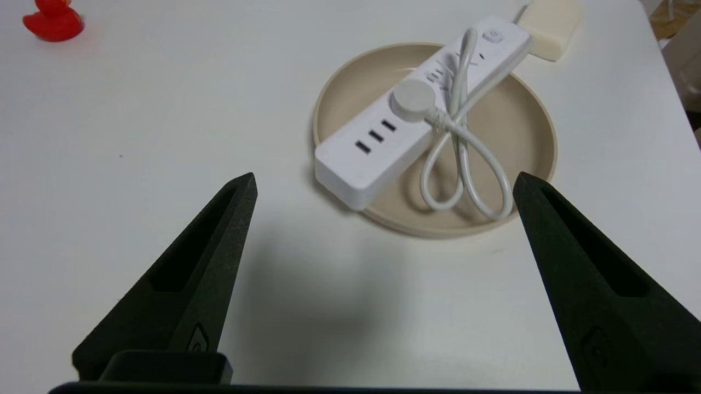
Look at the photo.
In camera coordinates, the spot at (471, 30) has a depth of 28 centimetres.
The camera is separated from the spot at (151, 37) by 41 centimetres.
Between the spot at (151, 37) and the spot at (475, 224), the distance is 41 centimetres.
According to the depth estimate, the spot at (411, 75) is 29 centimetres from the camera.
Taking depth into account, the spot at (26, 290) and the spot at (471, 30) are 38 centimetres apart.
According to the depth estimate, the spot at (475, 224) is 29 centimetres from the camera.
